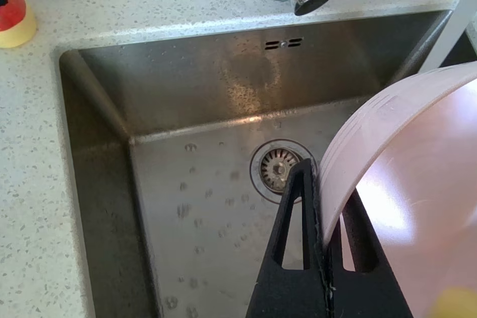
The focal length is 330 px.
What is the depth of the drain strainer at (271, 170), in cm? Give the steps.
True span ≈ 11.0 cm
Endpoints: (257, 190), (293, 141)
Span in the image = √((293 - 257)² + (190 - 141)²) = 61 px
Depth = focal length × true span / span in the image = 330 × 11.0 / 61 = 59.5 cm
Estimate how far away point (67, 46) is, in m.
0.328
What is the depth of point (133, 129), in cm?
50.6
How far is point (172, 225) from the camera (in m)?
0.507
